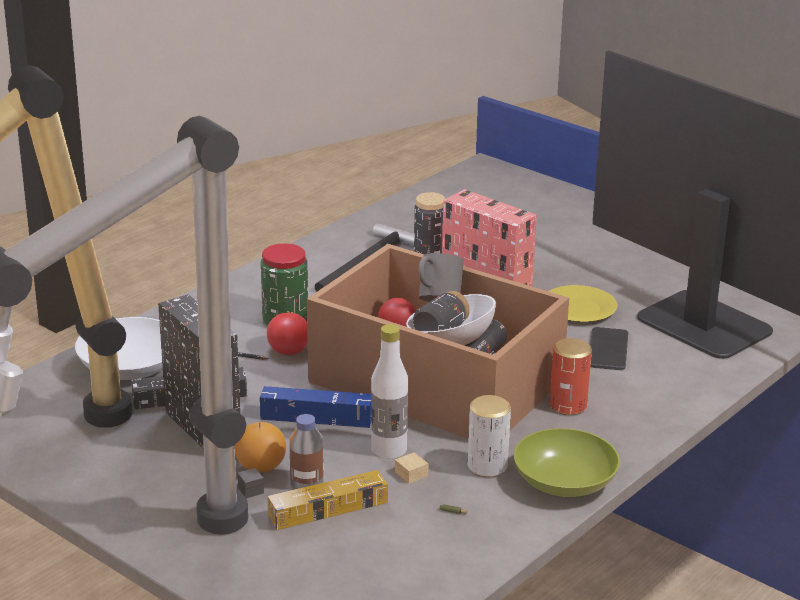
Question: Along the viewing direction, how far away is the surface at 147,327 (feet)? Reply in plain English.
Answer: 9.7 feet.

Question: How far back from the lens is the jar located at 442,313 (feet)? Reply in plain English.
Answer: About 8.9 feet.

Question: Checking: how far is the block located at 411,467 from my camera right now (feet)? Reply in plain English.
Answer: Maybe 8.5 feet.

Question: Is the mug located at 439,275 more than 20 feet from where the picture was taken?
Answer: Nope.

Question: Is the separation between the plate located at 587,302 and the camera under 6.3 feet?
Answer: Nope.

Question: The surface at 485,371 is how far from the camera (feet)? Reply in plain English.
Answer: The surface at 485,371 sits about 8.6 feet away.

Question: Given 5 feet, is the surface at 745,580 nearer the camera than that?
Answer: Nope.

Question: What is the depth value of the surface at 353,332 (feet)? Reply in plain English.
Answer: Maybe 9.0 feet.

